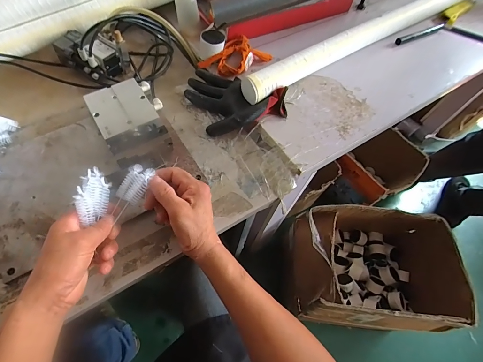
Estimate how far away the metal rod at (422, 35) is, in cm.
65.2
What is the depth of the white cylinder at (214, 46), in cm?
56.6
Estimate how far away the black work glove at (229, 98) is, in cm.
51.6
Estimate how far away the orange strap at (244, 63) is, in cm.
57.5
